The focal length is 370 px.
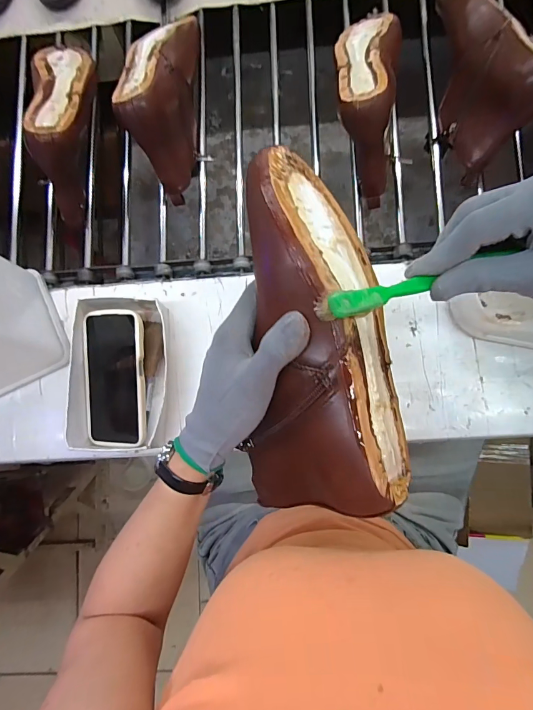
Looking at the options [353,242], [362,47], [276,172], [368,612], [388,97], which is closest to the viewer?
[368,612]

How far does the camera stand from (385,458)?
0.247 meters

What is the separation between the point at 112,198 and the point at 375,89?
0.422m

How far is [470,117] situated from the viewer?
53.1 cm

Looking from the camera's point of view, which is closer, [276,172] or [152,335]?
[276,172]

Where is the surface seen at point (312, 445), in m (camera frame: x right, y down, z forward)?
(0.033, 0.067, 0.261)

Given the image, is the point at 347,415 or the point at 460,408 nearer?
the point at 347,415

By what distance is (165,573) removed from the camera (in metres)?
0.297

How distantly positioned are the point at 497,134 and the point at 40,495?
1.221 meters

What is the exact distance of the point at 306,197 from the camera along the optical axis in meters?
0.256

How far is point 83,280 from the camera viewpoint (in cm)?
56.7

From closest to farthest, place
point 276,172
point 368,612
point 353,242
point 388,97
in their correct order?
point 368,612
point 276,172
point 353,242
point 388,97

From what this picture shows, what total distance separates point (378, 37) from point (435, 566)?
0.623 metres

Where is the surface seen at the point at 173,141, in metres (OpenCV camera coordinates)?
(-0.130, -0.294, 0.543)

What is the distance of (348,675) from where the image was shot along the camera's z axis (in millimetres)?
184

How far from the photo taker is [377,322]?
27.2 centimetres

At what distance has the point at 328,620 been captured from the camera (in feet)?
0.683

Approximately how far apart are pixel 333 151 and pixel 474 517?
95.0 cm

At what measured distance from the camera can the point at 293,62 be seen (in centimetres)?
79.3

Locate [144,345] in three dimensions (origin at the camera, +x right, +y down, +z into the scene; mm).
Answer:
(-153, -8, 471)

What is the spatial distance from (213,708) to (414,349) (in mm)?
424

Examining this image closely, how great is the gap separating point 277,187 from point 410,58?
0.556m

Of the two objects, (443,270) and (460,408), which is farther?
(460,408)
